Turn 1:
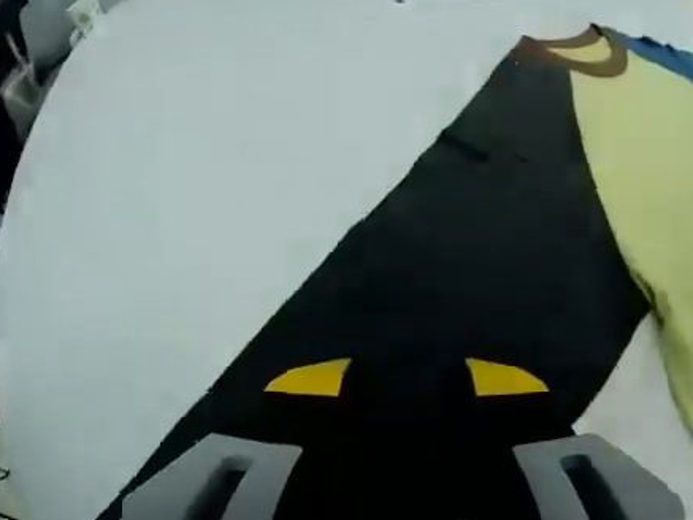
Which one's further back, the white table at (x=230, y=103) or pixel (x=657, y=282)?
the white table at (x=230, y=103)

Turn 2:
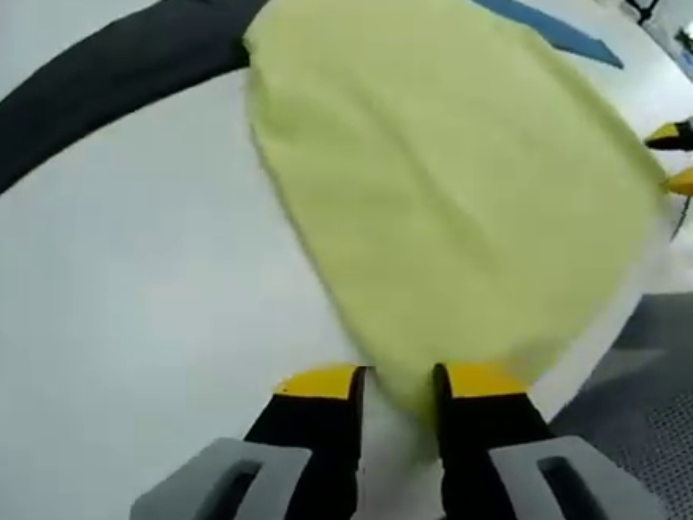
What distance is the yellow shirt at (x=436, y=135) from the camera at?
around 7.6 inches

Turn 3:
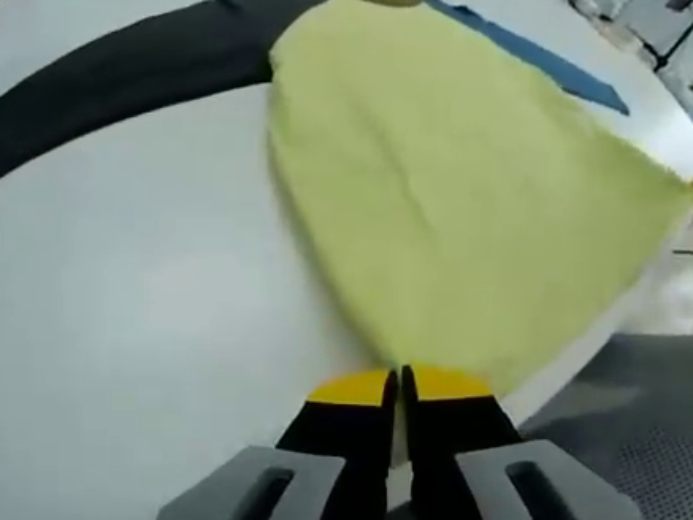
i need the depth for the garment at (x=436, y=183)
around 8.0 inches

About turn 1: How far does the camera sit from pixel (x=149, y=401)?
around 5.4 inches

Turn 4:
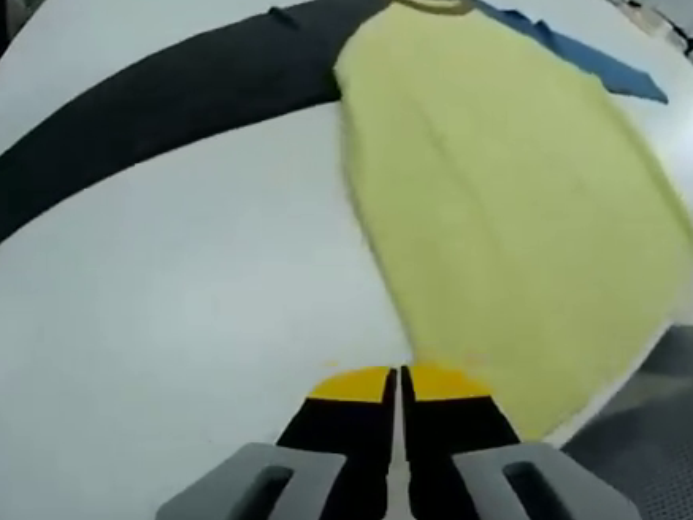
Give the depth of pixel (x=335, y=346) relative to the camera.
around 6.1 inches

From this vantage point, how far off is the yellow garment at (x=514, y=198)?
around 7.9 inches

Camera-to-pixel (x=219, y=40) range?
around 9.1 inches

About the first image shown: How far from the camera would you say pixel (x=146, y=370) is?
around 5.6 inches

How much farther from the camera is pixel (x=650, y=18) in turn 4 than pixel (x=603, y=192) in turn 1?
22.8 inches

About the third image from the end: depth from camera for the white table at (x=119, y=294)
around 4.9 inches

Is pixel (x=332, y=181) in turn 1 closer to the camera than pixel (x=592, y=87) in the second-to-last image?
yes

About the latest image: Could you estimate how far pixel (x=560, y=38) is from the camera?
around 13.1 inches

